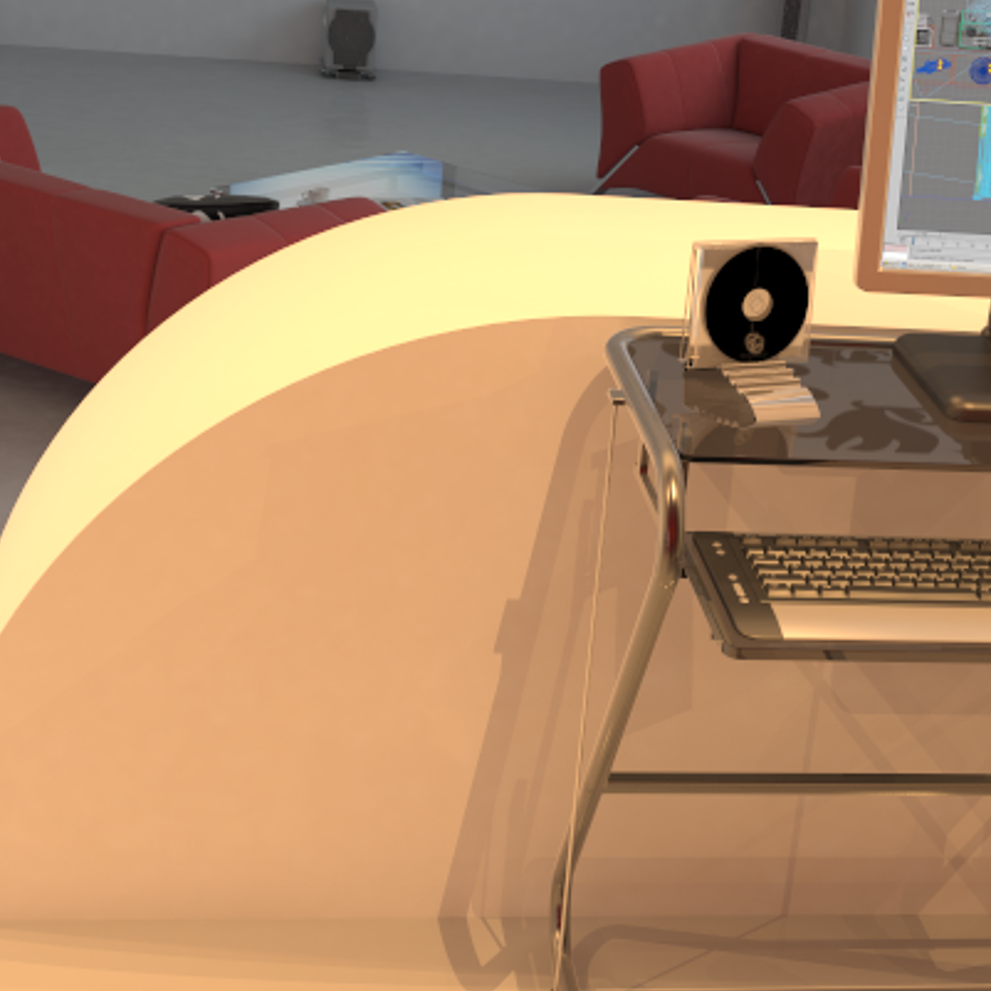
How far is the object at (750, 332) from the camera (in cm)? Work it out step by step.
Endpoints: (759, 240), (759, 424)
Physical size ≈ 17.7 cm
Size in the image = 424 - 240 = 184 px
Focal length ≈ 2190 px
Distance from the camera = focal length × physical size / size in the image = 2190 × 17.7 / 184 = 210.7 cm
